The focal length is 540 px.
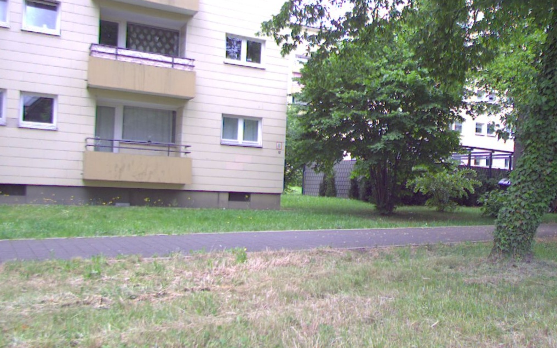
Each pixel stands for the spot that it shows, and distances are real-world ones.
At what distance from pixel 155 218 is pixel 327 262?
700 cm

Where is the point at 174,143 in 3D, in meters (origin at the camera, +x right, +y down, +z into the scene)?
(-3.45, -0.99, 18.96)

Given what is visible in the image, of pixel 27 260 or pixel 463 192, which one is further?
pixel 463 192

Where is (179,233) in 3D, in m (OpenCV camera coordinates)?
(-1.86, 1.10, 10.71)

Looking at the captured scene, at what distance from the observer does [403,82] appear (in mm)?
16299

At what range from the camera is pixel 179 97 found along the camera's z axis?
59.4 ft

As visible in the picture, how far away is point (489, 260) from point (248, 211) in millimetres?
9563

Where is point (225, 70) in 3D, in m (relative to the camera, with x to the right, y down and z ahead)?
(-1.72, -3.36, 18.71)

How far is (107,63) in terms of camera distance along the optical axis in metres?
16.6

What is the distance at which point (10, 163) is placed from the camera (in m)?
16.4

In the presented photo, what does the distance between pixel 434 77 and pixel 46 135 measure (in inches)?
466

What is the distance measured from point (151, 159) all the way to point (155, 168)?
288mm

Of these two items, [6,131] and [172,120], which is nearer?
[6,131]

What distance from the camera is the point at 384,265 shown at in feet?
23.8

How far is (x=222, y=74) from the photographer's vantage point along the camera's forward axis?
735 inches

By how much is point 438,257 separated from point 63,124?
496 inches

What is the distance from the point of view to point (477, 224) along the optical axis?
1464 cm

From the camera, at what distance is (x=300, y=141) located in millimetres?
17711

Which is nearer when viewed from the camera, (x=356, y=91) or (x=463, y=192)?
(x=356, y=91)

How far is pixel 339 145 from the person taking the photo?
17.7 metres

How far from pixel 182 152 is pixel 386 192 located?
6.94 metres

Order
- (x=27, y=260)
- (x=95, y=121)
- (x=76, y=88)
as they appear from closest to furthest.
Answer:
(x=27, y=260) → (x=76, y=88) → (x=95, y=121)

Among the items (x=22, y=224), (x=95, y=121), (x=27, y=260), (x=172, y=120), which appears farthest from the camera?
(x=172, y=120)
